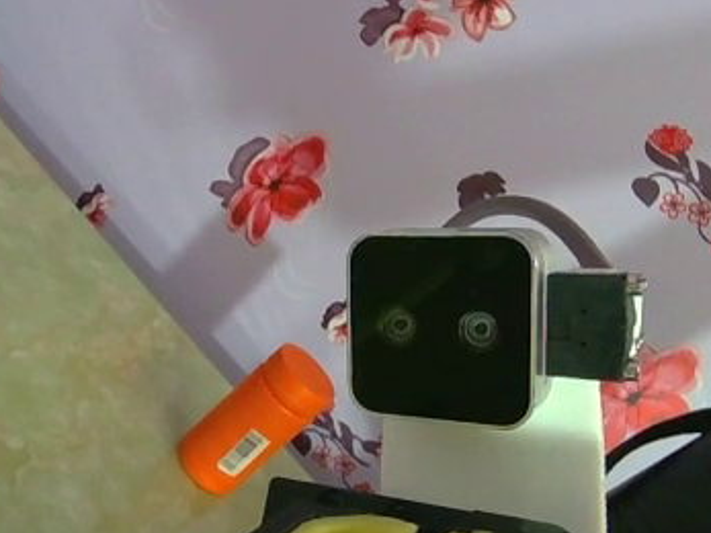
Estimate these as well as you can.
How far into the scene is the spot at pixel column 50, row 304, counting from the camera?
approx. 567 mm
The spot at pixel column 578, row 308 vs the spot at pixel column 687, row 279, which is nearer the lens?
the spot at pixel column 578, row 308
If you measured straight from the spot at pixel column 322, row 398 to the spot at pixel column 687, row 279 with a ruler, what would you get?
approx. 335 mm
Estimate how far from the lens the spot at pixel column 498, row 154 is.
approx. 702 mm
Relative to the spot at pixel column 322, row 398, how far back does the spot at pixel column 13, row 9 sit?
approx. 239 mm
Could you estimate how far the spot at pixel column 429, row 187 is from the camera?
approx. 715 mm
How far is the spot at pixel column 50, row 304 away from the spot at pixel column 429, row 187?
approx. 335 mm
